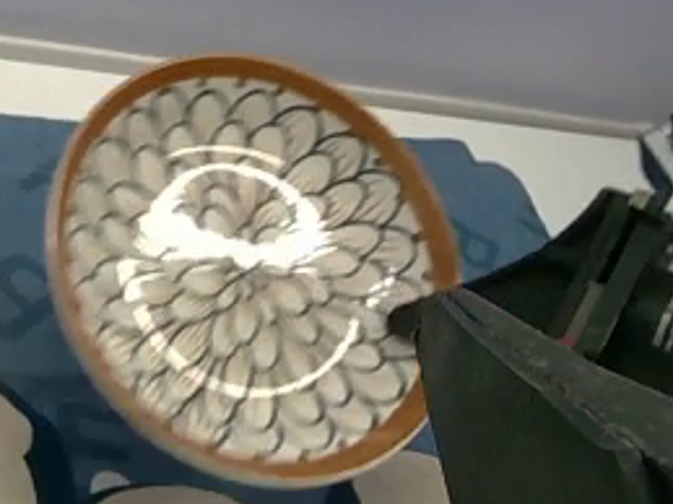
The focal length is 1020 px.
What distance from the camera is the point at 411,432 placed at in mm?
441

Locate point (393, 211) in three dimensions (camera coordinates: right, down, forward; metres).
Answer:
(0.026, -0.020, 0.509)

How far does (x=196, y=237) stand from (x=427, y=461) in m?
0.238

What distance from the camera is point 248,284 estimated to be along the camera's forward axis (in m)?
0.472

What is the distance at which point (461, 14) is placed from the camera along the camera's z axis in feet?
2.858

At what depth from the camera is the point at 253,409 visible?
44.4cm

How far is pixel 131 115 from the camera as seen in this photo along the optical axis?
44.9 centimetres

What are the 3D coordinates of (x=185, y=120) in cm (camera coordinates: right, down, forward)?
(-7.1, -6.2, 47.3)

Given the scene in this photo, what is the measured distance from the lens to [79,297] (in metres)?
0.404

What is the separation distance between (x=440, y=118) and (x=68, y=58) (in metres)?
0.340

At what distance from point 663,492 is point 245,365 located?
0.378m

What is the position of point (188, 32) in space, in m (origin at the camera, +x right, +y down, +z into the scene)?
(-0.117, -0.173, 0.787)

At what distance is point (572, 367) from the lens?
0.115 meters

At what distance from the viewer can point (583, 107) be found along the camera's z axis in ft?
3.369

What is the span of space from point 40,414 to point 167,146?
163mm

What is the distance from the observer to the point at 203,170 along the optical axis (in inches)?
18.78
